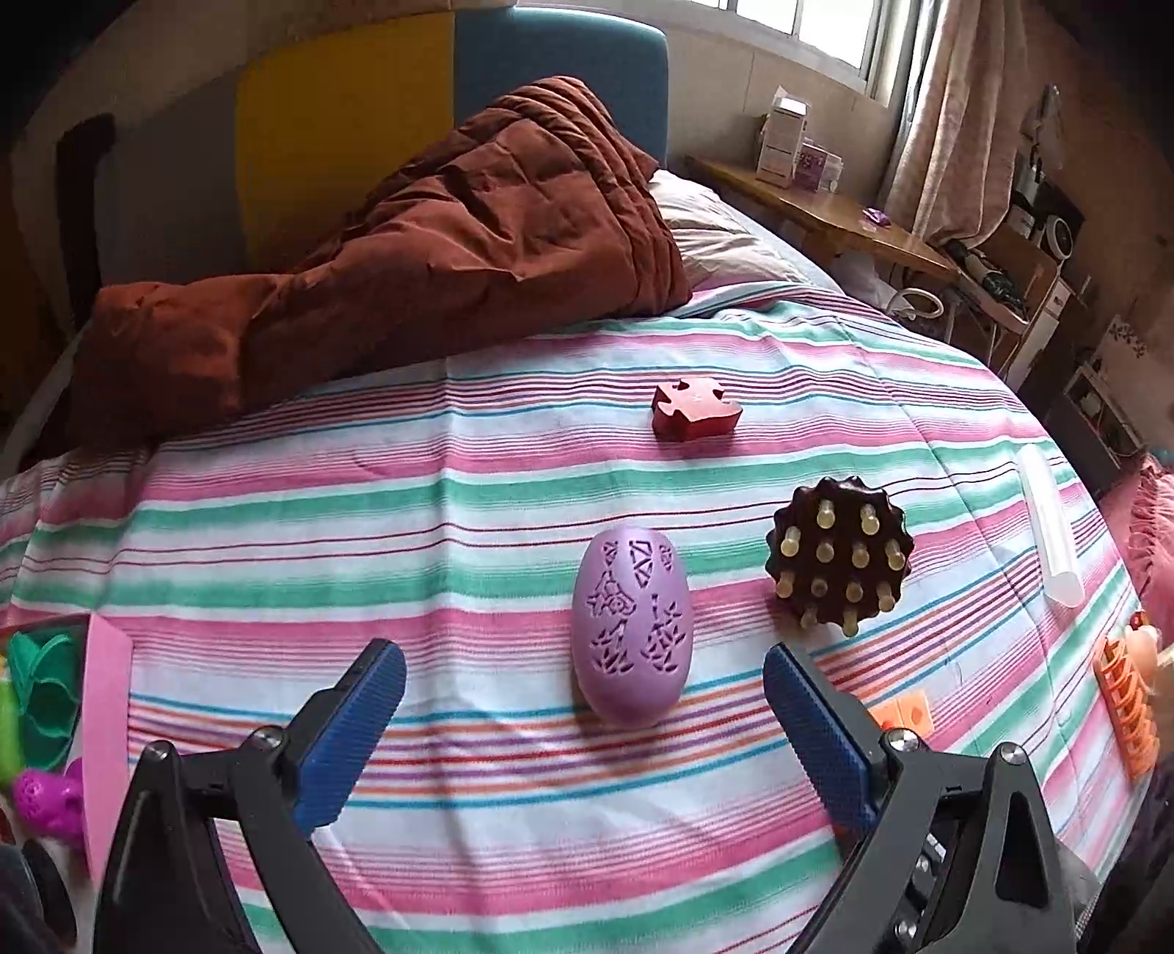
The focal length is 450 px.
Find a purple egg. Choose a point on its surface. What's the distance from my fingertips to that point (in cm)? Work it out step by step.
Where the fingertips would meet: at (581, 629), depth ~ 13.1 cm
Purple egg: at (632, 624), depth ~ 14.1 cm
Forward = object depth - fingertip depth = 14.1 - 13.1 = 1.0 cm
Right of the fingertips ~ 1.6 cm
Down from the fingertips ~ 0.1 cm
Distance = sqrt(forward**2 + right**2 + down**2) = sqrt(1.0**2 + 1.6**2 + 0.1**2) = 1.9 cm
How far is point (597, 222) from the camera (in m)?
0.266
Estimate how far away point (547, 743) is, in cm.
13.8
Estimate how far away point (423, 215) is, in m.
0.234
